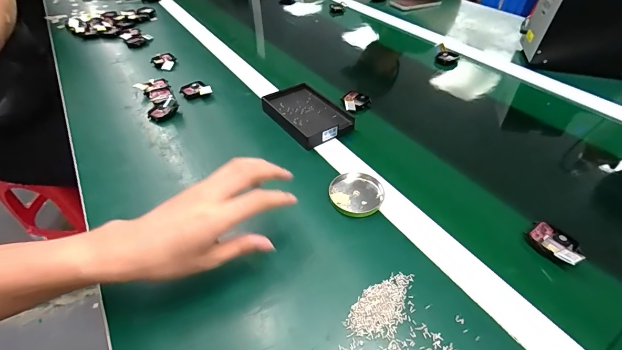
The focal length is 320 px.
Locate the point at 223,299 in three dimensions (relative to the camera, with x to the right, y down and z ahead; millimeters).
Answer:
(-87, 122, 313)

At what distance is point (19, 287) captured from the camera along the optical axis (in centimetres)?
25.2

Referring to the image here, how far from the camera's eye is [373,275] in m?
0.32

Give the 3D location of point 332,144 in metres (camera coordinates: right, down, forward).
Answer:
(0.033, -0.046, 0.476)

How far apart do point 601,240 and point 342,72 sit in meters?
1.08

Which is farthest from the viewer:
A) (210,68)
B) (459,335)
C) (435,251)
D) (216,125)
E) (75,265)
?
(210,68)

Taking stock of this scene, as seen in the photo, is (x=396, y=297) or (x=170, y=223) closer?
(x=170, y=223)

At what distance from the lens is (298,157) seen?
17.94 inches

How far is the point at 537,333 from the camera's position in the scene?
0.913 feet

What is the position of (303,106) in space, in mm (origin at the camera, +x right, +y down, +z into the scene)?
(-11, -111, 516)

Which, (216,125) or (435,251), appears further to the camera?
(216,125)

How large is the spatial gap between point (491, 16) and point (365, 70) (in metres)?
0.63

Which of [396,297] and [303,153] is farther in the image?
[303,153]

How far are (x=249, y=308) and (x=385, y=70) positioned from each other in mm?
1328

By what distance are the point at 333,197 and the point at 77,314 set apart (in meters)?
1.11

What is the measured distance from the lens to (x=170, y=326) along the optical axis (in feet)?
0.96

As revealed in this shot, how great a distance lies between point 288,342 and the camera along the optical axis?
0.28m

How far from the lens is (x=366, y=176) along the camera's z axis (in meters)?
0.41

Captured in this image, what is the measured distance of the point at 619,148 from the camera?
0.68m

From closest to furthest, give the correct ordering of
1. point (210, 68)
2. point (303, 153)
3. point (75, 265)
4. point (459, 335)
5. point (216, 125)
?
1. point (75, 265)
2. point (459, 335)
3. point (303, 153)
4. point (216, 125)
5. point (210, 68)

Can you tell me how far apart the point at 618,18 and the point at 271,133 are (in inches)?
24.99

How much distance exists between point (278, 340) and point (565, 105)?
0.73 meters

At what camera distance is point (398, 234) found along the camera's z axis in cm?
35.8
